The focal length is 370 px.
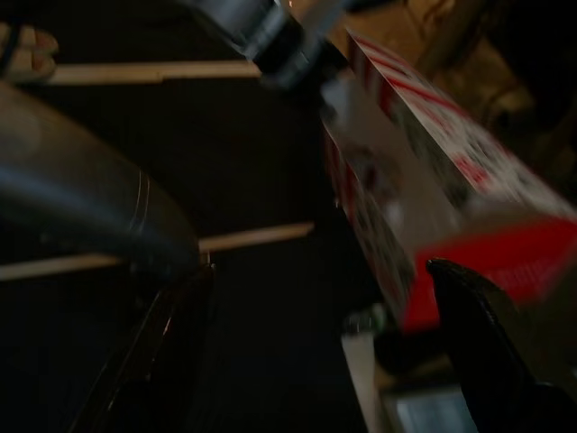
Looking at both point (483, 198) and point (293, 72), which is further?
point (293, 72)

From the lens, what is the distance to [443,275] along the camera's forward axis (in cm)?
10.0

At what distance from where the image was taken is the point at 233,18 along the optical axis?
27.5cm

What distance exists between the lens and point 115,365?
0.223ft

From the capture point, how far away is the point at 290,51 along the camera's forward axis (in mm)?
300

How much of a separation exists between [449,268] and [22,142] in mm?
281

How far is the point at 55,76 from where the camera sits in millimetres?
872

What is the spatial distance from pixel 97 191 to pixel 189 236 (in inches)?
5.35

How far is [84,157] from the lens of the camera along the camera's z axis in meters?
0.288

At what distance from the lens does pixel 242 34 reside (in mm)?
285

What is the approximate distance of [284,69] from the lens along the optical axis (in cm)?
30.9

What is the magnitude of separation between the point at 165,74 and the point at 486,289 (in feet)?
3.257

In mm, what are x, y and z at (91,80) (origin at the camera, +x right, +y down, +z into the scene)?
(-485, -320, 889)

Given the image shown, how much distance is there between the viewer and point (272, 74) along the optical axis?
313 mm

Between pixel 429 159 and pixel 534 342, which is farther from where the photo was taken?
pixel 429 159

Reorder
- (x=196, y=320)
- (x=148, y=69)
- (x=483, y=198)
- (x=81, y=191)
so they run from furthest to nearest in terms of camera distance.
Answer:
(x=148, y=69)
(x=81, y=191)
(x=483, y=198)
(x=196, y=320)

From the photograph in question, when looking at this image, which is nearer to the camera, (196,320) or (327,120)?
(196,320)

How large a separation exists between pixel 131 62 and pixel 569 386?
41.34 inches

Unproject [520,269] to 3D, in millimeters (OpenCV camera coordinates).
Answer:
(153, 38, 238)

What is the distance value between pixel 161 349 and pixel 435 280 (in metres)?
0.079

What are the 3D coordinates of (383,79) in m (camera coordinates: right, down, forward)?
(0.073, -0.101, 0.278)

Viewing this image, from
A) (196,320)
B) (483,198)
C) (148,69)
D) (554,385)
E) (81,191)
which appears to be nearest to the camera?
(554,385)

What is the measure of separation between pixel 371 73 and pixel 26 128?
10.19 inches
